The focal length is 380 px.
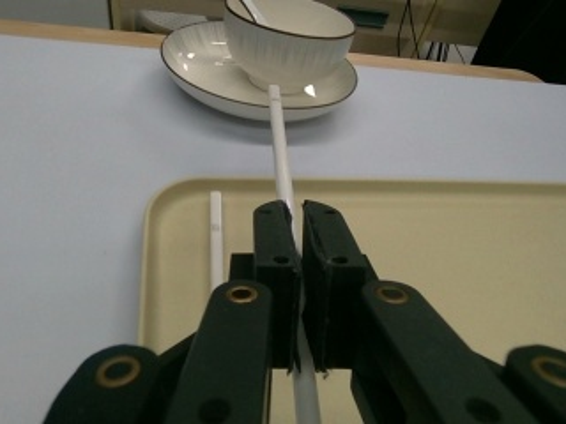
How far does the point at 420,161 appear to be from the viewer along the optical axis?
0.332 meters

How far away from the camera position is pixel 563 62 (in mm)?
1069

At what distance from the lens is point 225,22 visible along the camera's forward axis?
315mm

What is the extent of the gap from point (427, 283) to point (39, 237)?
220 millimetres

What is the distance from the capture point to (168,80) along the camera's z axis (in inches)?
13.81

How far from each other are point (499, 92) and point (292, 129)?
30.9 centimetres

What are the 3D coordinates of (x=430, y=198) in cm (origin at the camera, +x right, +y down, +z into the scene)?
(10.8, -1.0, 29.0)

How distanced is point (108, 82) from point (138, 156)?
0.114 m

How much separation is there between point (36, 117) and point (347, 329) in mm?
289

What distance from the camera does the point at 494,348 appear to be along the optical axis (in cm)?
20.8

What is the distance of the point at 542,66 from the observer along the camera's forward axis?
3.701ft

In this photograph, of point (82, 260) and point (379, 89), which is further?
point (379, 89)

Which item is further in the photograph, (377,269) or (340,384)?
(377,269)

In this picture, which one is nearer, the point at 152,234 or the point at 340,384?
the point at 340,384

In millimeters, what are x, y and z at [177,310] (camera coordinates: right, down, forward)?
(-51, 47, 182)

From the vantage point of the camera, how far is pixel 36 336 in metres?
0.160

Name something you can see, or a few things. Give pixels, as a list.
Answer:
- white chopstick (282, 159)

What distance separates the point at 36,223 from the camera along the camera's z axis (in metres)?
0.202
